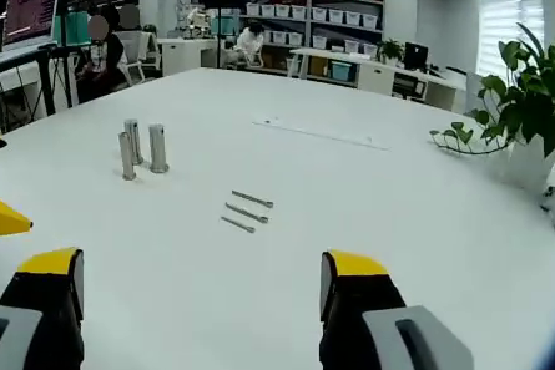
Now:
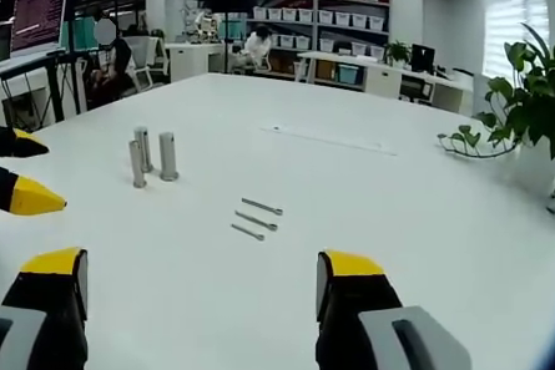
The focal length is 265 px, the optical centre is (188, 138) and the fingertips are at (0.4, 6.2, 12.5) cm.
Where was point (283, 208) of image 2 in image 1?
[274, 201]
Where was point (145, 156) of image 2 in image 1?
[135, 148]
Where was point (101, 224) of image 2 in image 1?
[92, 219]
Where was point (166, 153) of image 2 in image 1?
[156, 145]
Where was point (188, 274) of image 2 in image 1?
[179, 268]
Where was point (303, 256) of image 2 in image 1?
[296, 249]
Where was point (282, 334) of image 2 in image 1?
[275, 330]
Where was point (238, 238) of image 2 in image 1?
[229, 232]
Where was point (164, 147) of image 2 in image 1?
[154, 139]
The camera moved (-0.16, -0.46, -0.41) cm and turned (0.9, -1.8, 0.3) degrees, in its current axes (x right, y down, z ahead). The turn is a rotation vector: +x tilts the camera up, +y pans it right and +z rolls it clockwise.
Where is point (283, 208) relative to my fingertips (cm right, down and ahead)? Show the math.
In image 1: (274, 201)
Lens distortion: small
Without the rotation = (274, 201) rotated by (-0.9, 1.8, -0.3) degrees = (284, 206)
Shift in y = 206 − 208 = -2 px, too small to triangulate
Depth by eye ≈ 28.6 cm
Right of the camera ≈ 11.1 cm
Down from the camera ≈ 8.2 cm
From the fingertips = (right, down, depth) − fingertips = (11.1, 8.2, 28.6) − (0.4, 6.2, 12.5) = (10.7, 2.0, 16.1) cm
Would the fingertips close on that exact spot? no
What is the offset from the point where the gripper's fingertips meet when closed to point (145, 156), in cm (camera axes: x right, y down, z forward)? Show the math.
In image 1: (135, 148)
Lens distortion: small
Without the rotation = (135, 148) rotated by (-0.9, 1.8, -0.3) degrees = (144, 152)
Shift in y = 152 − 156 = -4 px, too small to triangulate
Depth by eye ≈ 37.5 cm
Right of the camera = (x − centre x) × depth / focal length = (145 − 188) × 37.5 / 265 = -6.1 cm
Down from the camera = (y − centre y) × depth / focal length = (156 − 138) × 37.5 / 265 = 2.5 cm
From the fingertips = (right, down, depth) − fingertips = (-6.1, 2.5, 37.5) − (0.4, 6.2, 12.5) = (-6.5, -3.7, 25.0) cm
Would the fingertips close on that exact spot? no
